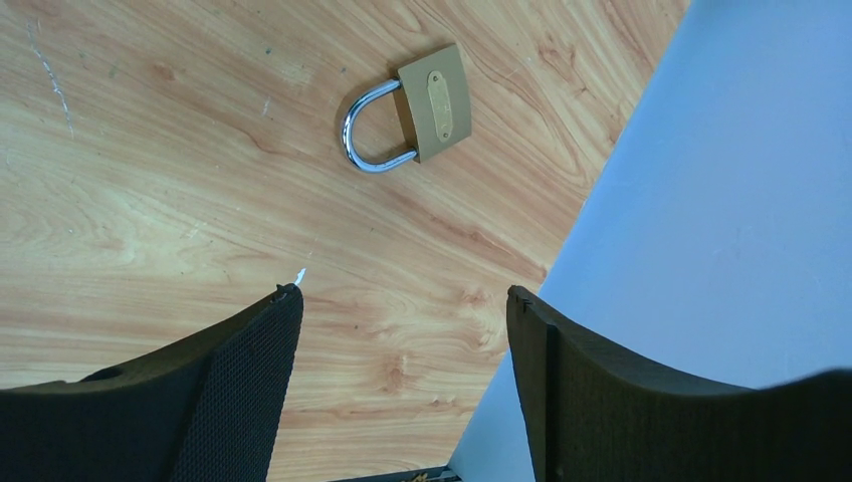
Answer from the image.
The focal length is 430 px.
**Question:** I'd like to know the width of the brass padlock at pixel (433,82). Measure in cm.
**Answer:** 5.9

